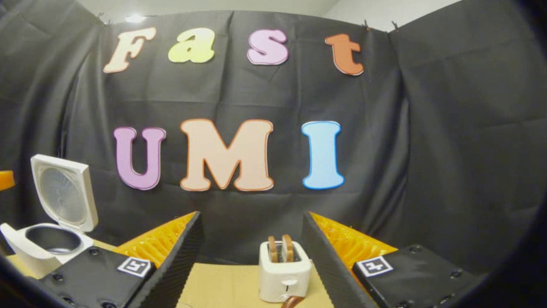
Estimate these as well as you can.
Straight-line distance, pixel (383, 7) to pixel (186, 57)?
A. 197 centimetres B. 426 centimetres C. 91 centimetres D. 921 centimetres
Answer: A. 197 centimetres
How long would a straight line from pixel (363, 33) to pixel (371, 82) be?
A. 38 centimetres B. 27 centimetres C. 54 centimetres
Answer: C. 54 centimetres
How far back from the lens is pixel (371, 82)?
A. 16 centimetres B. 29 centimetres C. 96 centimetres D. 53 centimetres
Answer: C. 96 centimetres
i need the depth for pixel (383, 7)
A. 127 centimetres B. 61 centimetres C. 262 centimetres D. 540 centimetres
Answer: A. 127 centimetres
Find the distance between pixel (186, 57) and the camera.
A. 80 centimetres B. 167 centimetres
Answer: A. 80 centimetres
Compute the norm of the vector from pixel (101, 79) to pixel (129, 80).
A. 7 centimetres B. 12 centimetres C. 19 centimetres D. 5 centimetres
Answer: C. 19 centimetres
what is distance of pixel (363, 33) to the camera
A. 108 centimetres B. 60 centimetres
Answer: A. 108 centimetres
